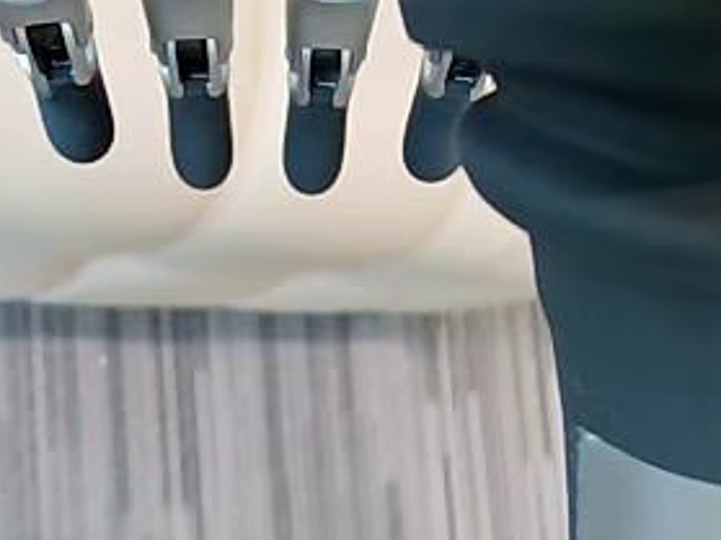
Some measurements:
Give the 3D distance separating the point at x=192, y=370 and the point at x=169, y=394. It's about 3.9 centimeters.
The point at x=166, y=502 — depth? 76.4 centimeters or so.
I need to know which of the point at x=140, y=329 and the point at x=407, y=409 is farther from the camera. That's the point at x=407, y=409.
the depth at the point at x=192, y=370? Close to 81.7 centimeters.
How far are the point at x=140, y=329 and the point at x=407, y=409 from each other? ~42.1 centimeters
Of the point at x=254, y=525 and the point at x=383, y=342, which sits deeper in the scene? My answer is the point at x=383, y=342.
